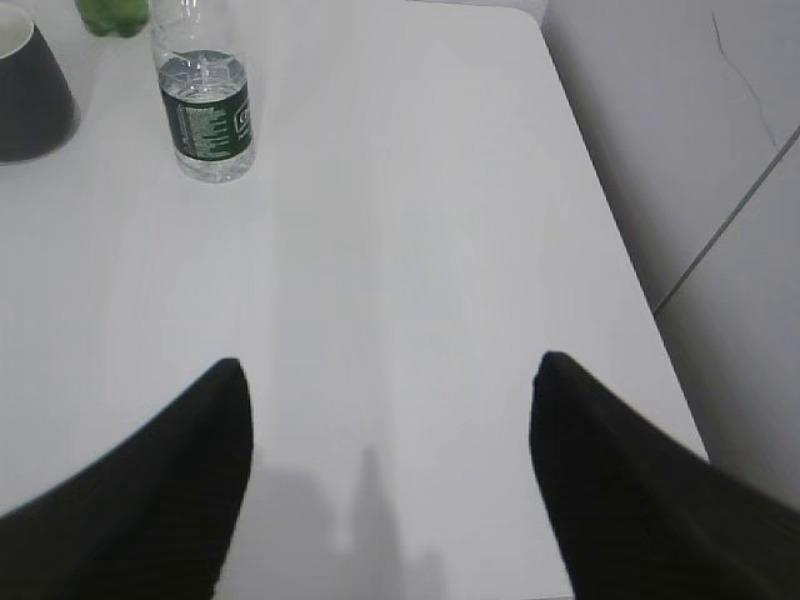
**At which pixel can you see the cestbon, and how far away, in mm? Answer in JSON.**
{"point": [206, 106], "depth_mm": 416}

